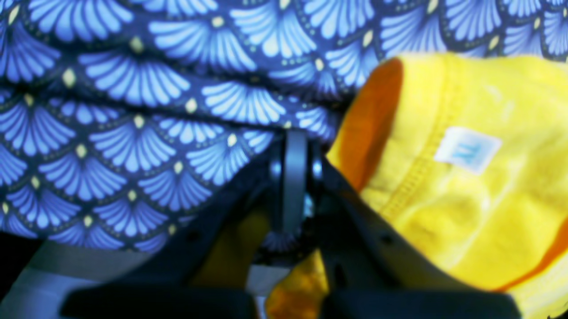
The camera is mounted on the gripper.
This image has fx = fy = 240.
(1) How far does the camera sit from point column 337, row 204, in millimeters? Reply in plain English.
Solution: Along the camera's viewing axis, point column 337, row 204 is 79 mm out.
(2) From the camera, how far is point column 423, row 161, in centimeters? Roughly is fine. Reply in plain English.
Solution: The camera is separated from point column 423, row 161 by 10 cm.
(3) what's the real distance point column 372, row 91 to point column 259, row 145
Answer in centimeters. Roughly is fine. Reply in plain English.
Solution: The distance from point column 372, row 91 to point column 259, row 145 is 5 cm.
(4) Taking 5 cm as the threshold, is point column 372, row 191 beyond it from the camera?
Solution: Yep.
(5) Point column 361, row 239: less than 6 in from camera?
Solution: Yep.
